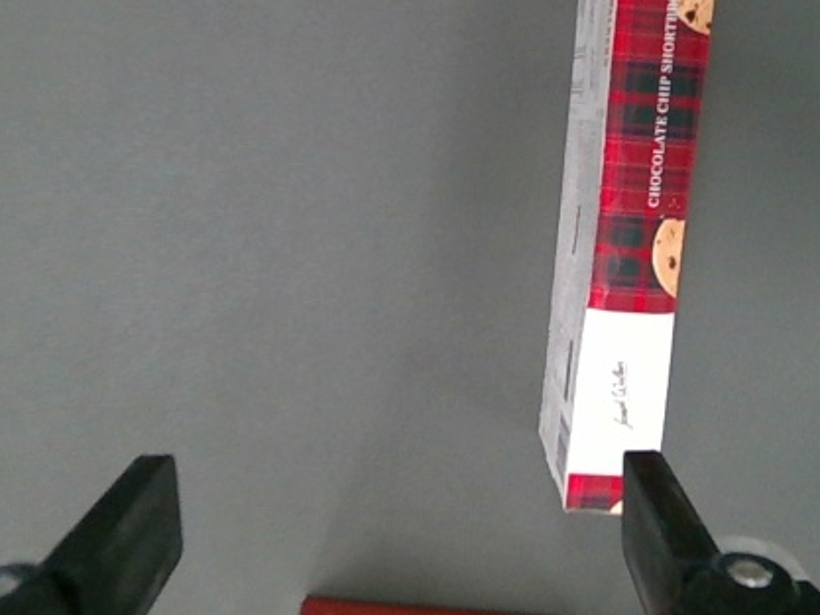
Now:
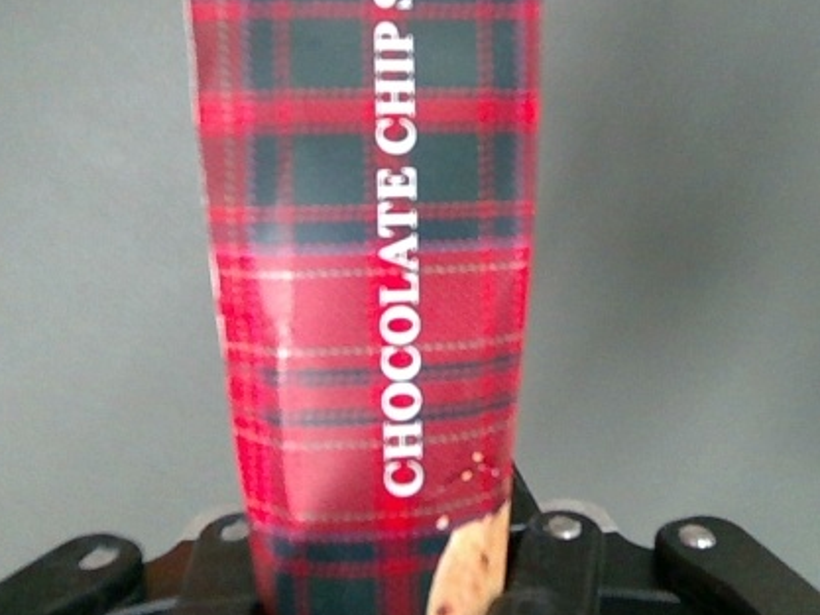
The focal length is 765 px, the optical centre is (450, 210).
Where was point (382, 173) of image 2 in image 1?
moved
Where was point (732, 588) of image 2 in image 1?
on the gripper
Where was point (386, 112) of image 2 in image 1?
moved
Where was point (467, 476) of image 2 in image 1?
moved
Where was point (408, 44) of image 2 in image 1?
moved
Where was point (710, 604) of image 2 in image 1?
on the gripper
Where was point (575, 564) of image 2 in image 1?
on the gripper
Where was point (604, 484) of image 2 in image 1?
hidden
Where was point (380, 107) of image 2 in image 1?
moved
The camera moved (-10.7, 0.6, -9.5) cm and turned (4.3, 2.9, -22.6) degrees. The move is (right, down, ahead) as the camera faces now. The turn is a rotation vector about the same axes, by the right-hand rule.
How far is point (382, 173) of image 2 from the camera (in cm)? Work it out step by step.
In image 1: it moved, so can't triangulate
Depth by eye ~ 8.0 cm
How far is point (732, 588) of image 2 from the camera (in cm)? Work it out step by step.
In image 1: it moves with the camera, so can't triangulate
Depth by eye ~ 9.7 cm
